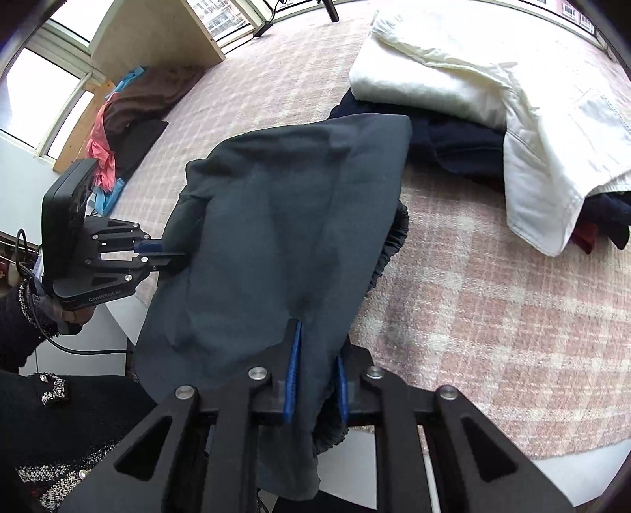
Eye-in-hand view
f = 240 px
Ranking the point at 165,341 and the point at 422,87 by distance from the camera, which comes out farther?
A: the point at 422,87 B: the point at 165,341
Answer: B
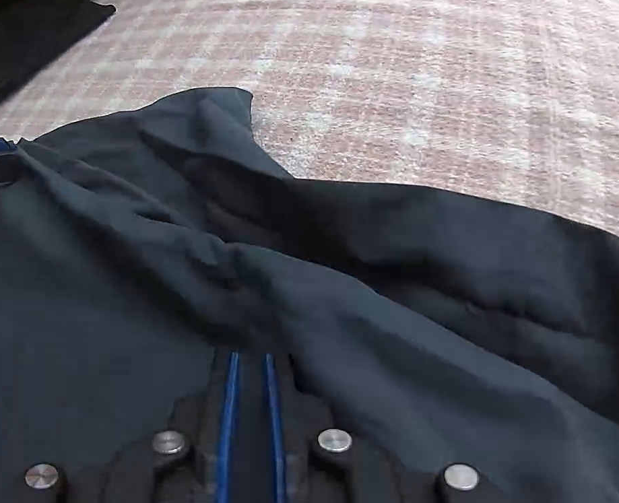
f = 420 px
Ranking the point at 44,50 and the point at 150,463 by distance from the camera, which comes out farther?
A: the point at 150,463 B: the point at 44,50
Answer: B
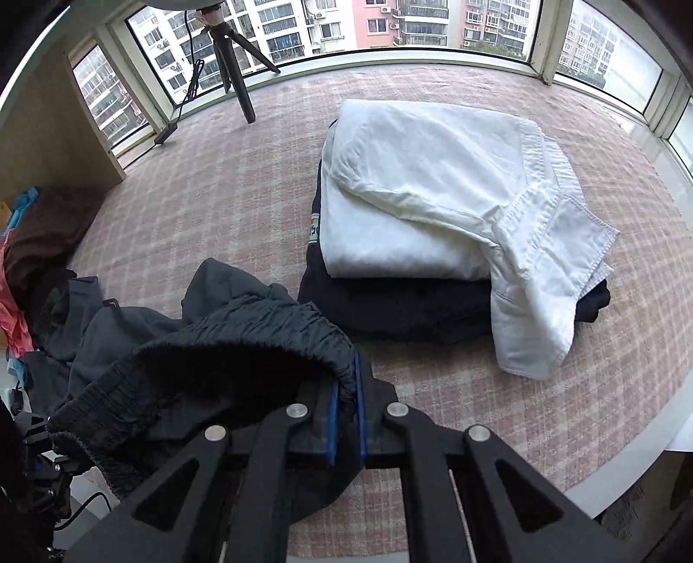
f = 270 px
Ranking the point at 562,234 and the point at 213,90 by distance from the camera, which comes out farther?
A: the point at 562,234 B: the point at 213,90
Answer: B
